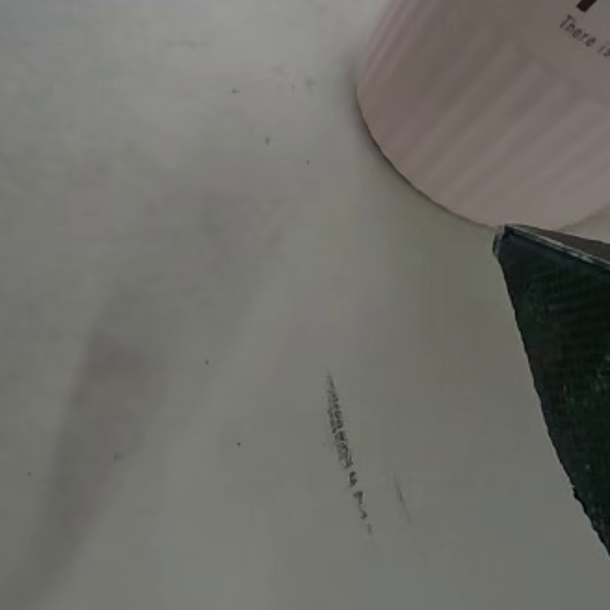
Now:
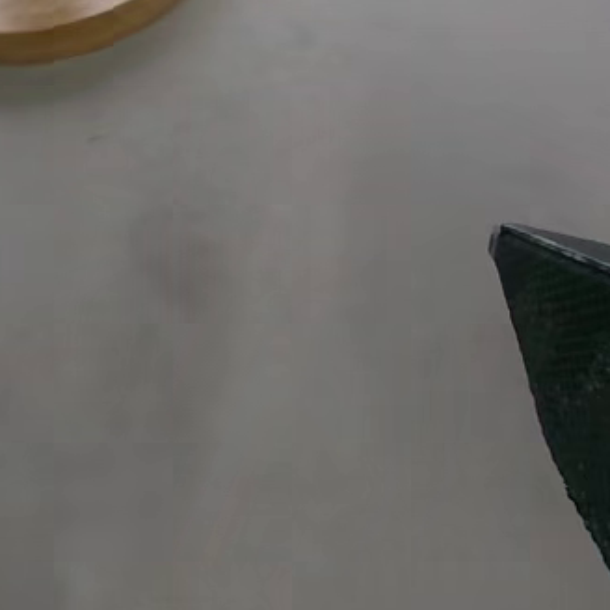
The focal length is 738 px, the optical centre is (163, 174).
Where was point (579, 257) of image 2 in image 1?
on the gripper
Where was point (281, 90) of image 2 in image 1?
out of view
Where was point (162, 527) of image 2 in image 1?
out of view
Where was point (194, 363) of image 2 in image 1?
out of view
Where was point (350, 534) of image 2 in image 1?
out of view
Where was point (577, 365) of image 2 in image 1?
on the gripper
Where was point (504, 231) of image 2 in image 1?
on the gripper
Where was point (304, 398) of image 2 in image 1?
out of view
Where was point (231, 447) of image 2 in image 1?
out of view
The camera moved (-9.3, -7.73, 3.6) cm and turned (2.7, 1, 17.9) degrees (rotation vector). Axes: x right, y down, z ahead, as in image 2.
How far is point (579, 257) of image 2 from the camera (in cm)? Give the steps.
Same point in image 1: it moves with the camera, so can't triangulate
Depth ~ 8.2 cm
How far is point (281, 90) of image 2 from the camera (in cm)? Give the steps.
Same point in image 1: out of view, so can't triangulate
Depth ~ 19.5 cm
